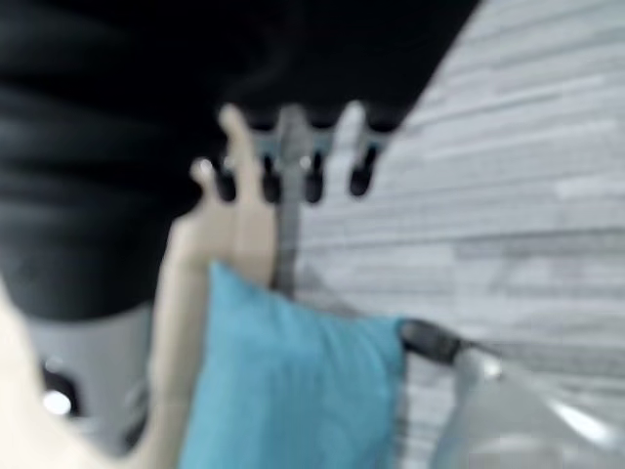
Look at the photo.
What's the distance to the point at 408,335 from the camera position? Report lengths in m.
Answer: 0.530 m from the camera.
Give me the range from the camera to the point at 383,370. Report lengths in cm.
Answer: 48.6 cm from the camera.
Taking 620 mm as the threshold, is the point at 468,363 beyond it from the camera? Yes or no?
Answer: no
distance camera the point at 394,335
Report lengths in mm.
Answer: Depth: 532 mm.
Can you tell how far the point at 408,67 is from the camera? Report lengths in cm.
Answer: That's 7.3 cm.
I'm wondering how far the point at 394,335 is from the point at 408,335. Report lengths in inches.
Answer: Roughly 1.0 in.
